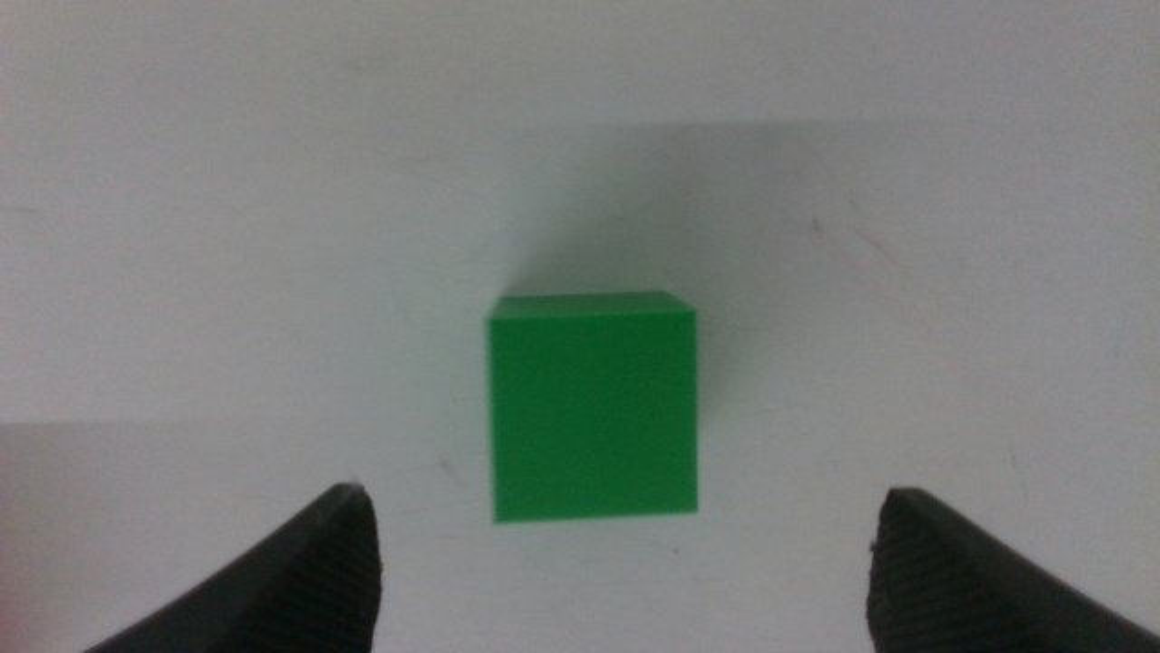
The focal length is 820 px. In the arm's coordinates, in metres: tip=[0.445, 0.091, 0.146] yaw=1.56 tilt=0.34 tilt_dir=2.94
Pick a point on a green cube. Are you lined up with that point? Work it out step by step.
Green cube: at (593, 407)
Spot straight below the gripper: (582, 455)
Offset right in the picture: about 0.003 m
Offset up in the picture: about 0.012 m
Picture right, in the arm's axes = (cos(yaw), sin(yaw)) = (cos(1.56), sin(1.56)) = (0.011, 1.000)
Picture up, in the arm's axes = (-sin(yaw), cos(yaw)) = (-1.000, 0.011)
Move = offset right * picture right + offset up * picture up = 0.003 * (0.011, 1.000) + 0.012 * (-1.000, 0.011) = (-0.012, 0.003) m
Target = tip + move = (0.445, 0.091) + (-0.012, 0.003) = (0.433, 0.094) m
Distance to move = sqrt((-0.012)^2 + 0.003^2) = 0.012 m
Lined up (within 0.02 m)? 0.012 < 0.02, so yes
